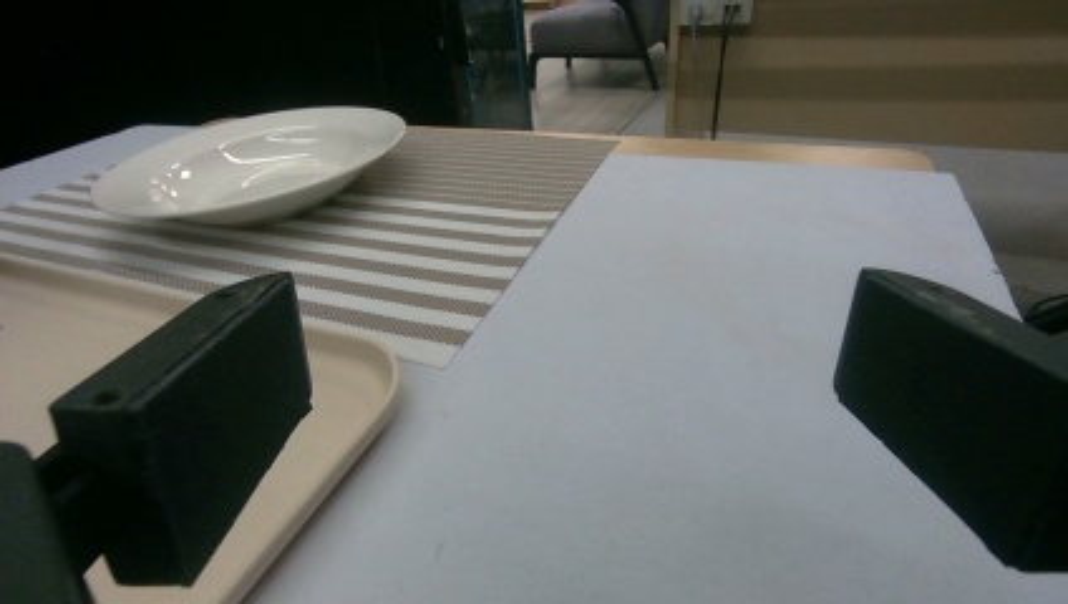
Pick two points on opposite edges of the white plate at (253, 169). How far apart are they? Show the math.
Real span ~ 19.2 cm
Opposite edges: (94, 198), (394, 144)
Apparent span = sqrt((394 - 94)**2 + (198 - 144)**2) = 305 px
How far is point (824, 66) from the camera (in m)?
1.28
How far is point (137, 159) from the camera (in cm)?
40.7
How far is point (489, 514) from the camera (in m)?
0.17
